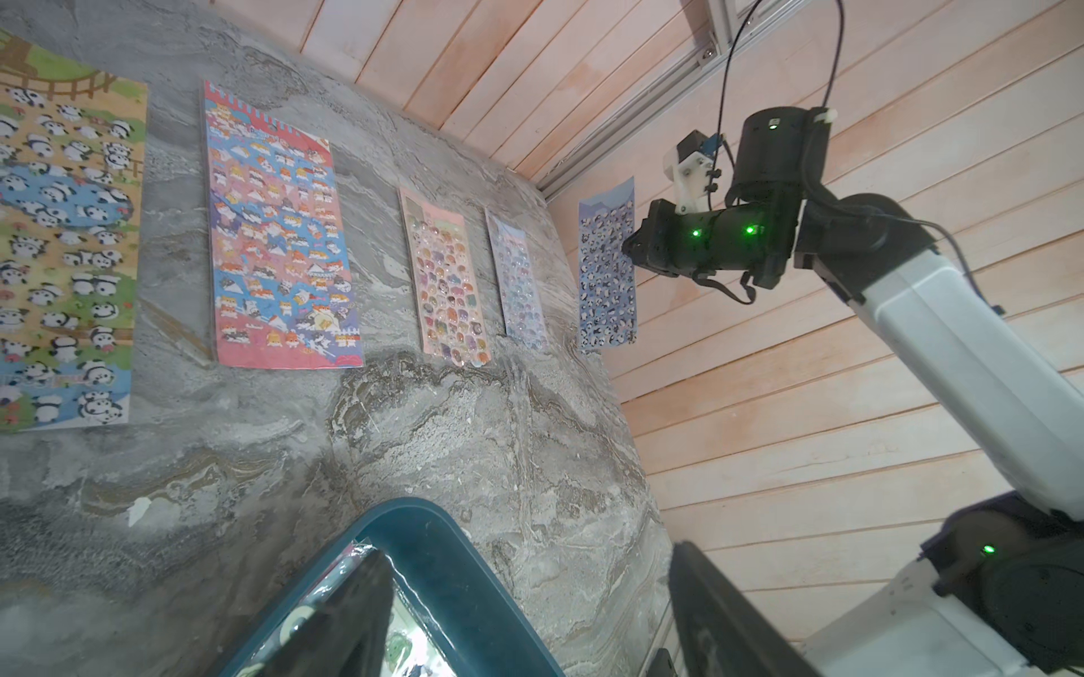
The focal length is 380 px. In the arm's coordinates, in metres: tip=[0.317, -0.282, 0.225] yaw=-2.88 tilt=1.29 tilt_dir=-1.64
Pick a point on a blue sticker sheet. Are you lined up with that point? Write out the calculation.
Blue sticker sheet: pixel (607, 275)
Where the gripper would land, going straight down: (282, 609)
Gap right in the picture ≈ 0.217 m
Gap up in the picture ≈ 0.331 m
Picture right, in the arm's axes = (cos(yaw), sin(yaw)) = (cos(-2.88), sin(-2.88)) = (-0.966, -0.259)
Picture up, in the arm's axes = (-sin(yaw), cos(yaw)) = (0.259, -0.966)
Move = gap right · picture right + gap up · picture up = 0.217 · (-0.966, -0.259) + 0.331 · (0.259, -0.966) = (-0.124, -0.376) m
New position = tip + move = (0.317, -0.282) + (-0.124, -0.376) = (0.193, -0.658) m
Length of the move = √((-0.124)² + (-0.376)²) = 0.396 m
Lined up (within 0.02 m)? 0.396 ≥ 0.02, so no
